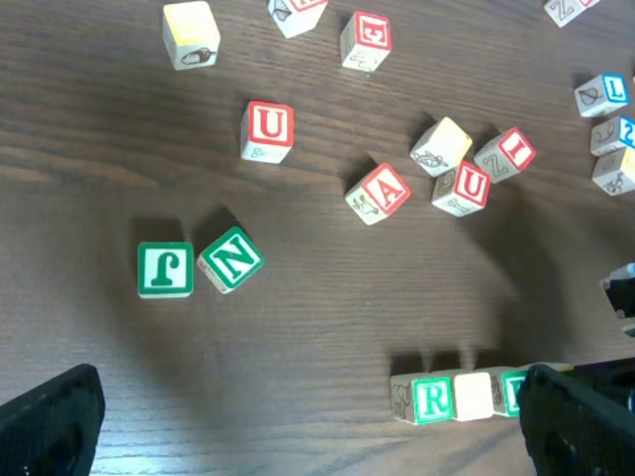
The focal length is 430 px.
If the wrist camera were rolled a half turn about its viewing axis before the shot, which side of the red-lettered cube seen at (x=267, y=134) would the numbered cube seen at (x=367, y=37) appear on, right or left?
left

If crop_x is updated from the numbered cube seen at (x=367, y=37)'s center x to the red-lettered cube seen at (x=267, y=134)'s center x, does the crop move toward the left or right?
left

